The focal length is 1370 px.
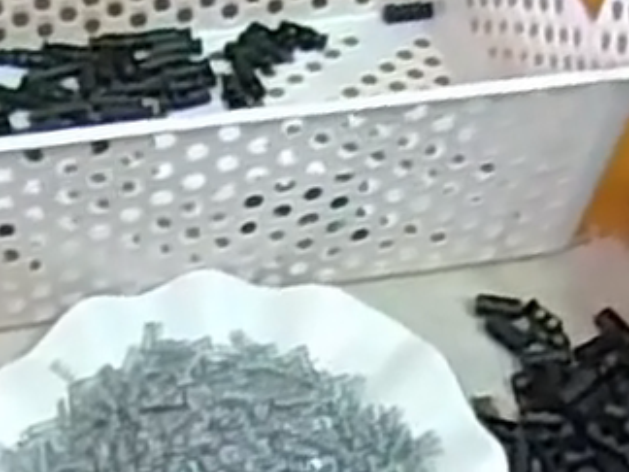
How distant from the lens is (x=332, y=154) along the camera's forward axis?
0.499 metres

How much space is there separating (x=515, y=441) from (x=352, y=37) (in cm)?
24.2

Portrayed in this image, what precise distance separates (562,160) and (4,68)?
0.262m

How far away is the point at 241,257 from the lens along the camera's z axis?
534 millimetres

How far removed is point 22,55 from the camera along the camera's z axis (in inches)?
25.15

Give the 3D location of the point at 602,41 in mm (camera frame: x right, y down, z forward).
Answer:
(115, -78, 562)

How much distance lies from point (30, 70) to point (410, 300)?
21.1 cm

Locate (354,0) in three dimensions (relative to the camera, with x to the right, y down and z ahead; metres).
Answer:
(0.019, -0.115, 0.677)

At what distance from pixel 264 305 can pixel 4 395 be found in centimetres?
10.4

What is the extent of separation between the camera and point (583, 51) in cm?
57.8

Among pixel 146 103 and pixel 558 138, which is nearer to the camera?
pixel 558 138

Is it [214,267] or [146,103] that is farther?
[146,103]

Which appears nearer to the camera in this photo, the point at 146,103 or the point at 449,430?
the point at 449,430

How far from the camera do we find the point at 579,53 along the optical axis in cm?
58.2

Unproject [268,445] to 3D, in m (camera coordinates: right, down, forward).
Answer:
(-0.015, 0.067, 0.441)

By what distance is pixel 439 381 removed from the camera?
0.506 m

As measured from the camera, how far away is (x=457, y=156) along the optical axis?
51.3 cm

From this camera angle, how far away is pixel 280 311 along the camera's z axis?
52.4 cm

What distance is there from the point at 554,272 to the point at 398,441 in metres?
0.132

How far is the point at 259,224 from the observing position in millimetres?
524

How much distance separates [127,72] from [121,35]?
0.090 feet
